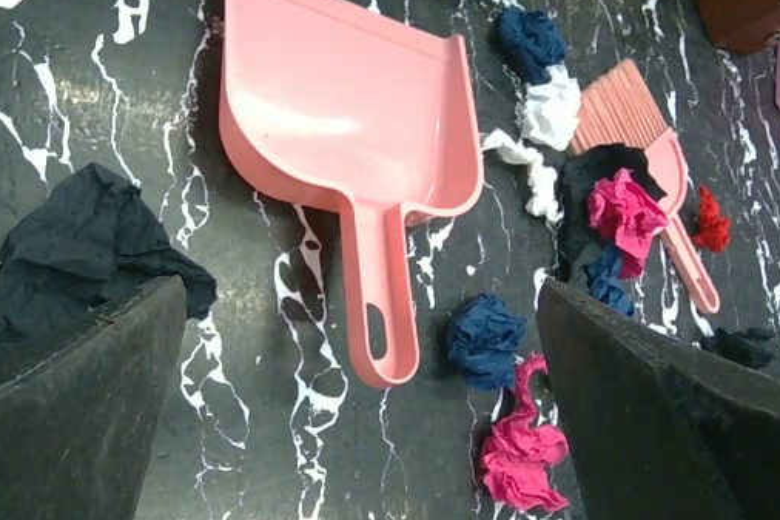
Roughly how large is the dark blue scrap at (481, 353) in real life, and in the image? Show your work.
True size ≈ 4.9 cm
Opposite edges: (475, 387), (494, 295)
Size in the image = √((494 - 475)² + (387 - 295)²) = 94 px
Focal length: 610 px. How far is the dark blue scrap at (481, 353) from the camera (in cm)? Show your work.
Depth = focal length · true size / size in the image = 610 · 4.9 / 94 = 31.8 cm
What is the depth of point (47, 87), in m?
0.229
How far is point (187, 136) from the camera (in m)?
0.256
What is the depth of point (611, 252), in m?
0.365
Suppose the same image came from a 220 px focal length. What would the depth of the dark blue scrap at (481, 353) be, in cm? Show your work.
Depth = focal length · true size / size in the image = 220 · 4.9 / 94 = 11.5 cm
